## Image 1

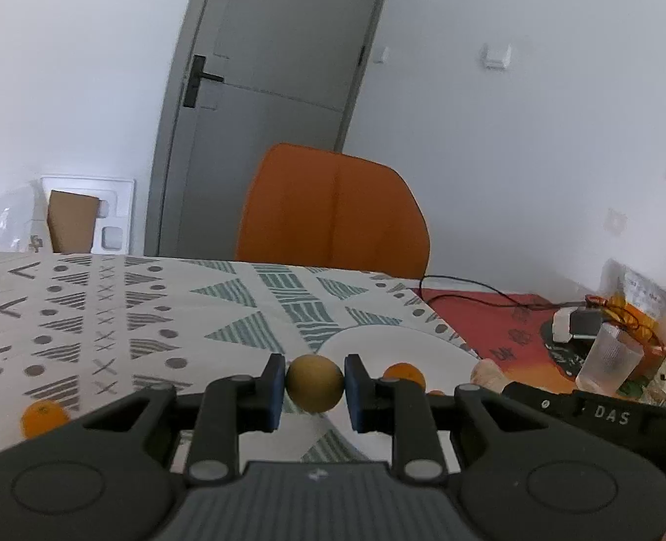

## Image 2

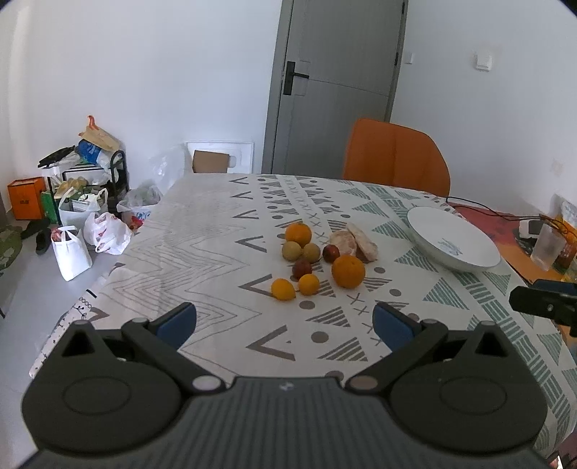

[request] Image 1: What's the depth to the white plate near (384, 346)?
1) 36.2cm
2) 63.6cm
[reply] 1
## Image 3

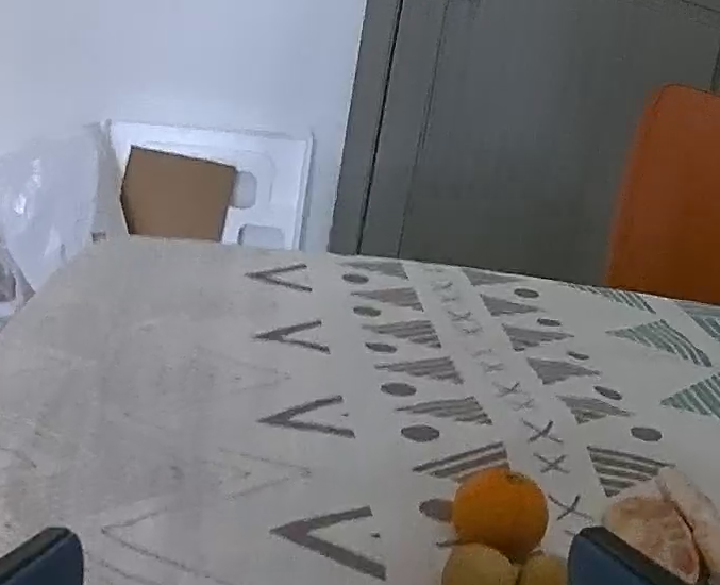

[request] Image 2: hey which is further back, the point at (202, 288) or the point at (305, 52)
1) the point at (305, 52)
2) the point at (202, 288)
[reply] 1
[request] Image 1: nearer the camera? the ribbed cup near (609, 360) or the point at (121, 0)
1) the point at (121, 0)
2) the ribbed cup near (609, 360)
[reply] 2
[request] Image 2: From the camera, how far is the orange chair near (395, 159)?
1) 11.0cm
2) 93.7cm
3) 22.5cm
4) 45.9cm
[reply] 2
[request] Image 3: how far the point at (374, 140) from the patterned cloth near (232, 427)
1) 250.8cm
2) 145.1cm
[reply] 2
